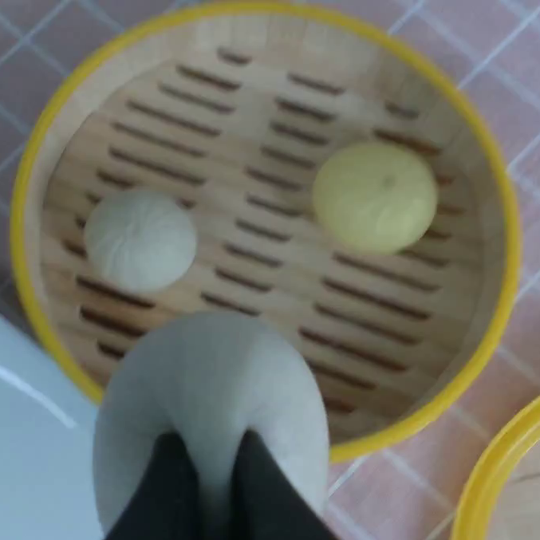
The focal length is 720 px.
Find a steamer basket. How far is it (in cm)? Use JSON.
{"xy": [206, 110], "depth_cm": 36.9}
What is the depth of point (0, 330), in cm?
35.9
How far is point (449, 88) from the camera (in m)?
0.33
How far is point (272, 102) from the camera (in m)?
0.37
